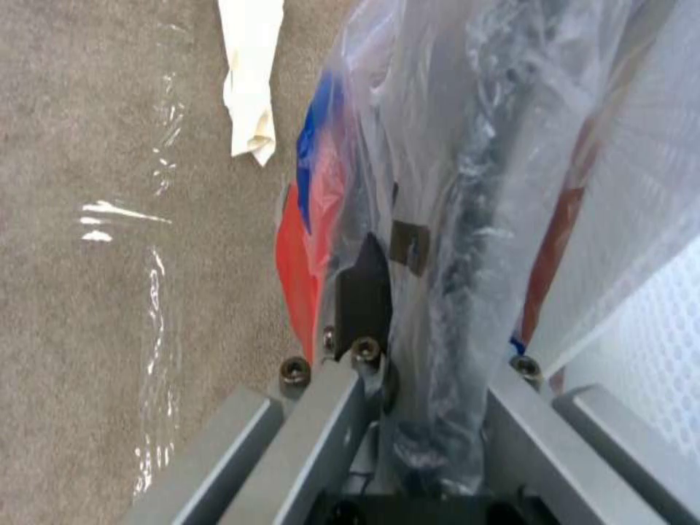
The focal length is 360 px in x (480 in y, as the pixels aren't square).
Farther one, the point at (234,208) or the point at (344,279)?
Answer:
the point at (234,208)
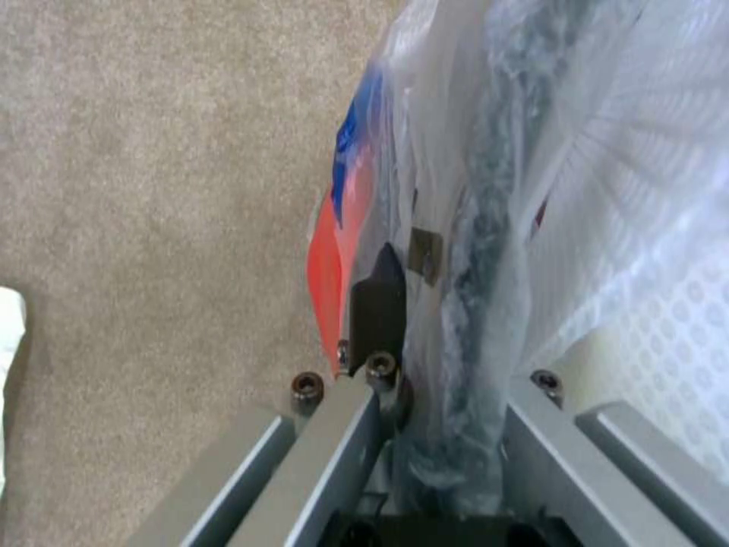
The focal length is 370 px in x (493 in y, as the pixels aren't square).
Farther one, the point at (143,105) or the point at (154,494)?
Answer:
the point at (143,105)
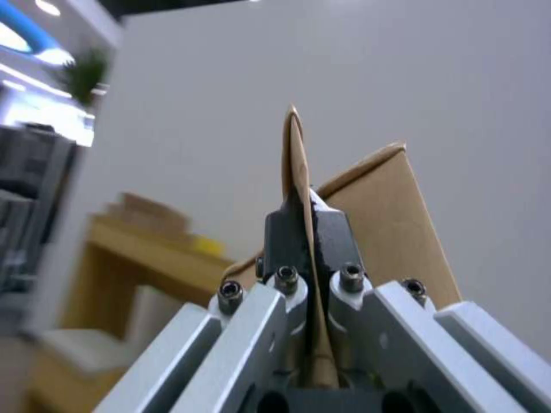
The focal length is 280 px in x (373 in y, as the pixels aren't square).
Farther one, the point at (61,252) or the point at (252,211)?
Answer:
the point at (61,252)
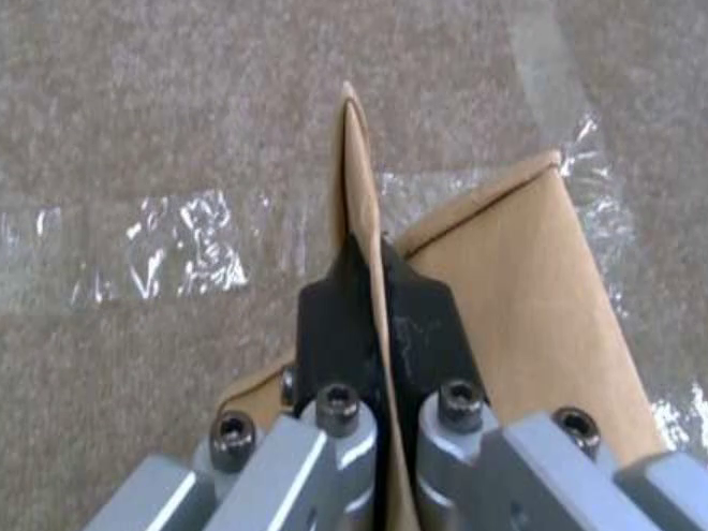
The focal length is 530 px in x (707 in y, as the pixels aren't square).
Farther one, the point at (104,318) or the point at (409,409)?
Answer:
the point at (104,318)
